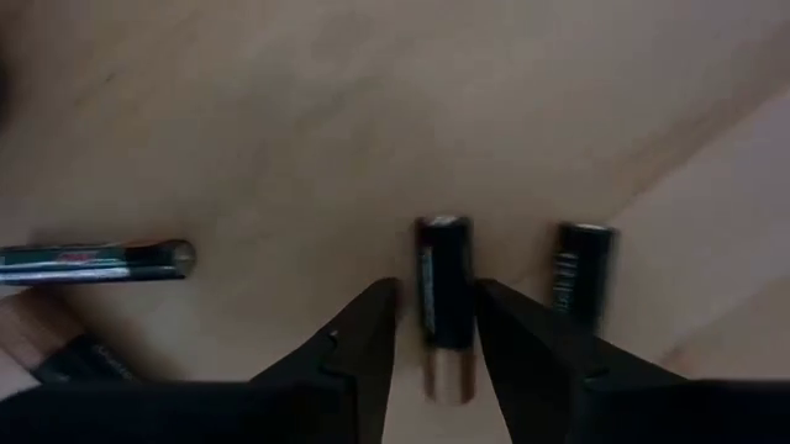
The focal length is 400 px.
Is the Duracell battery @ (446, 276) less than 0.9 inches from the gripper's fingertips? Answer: yes
